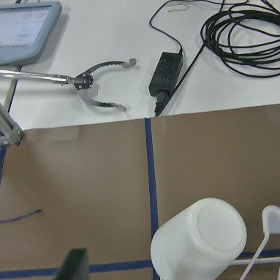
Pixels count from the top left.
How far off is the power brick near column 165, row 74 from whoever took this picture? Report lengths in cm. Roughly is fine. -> 68 cm
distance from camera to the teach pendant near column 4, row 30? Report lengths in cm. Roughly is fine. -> 85 cm
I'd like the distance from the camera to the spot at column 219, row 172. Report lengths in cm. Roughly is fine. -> 49 cm
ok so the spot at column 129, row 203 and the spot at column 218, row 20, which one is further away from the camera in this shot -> the spot at column 218, row 20
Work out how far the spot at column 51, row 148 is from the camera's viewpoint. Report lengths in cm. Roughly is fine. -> 56 cm
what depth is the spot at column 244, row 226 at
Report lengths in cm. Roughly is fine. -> 30 cm
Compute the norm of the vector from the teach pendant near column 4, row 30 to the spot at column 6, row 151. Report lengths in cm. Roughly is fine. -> 41 cm
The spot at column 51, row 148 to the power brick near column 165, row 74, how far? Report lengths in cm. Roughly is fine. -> 27 cm
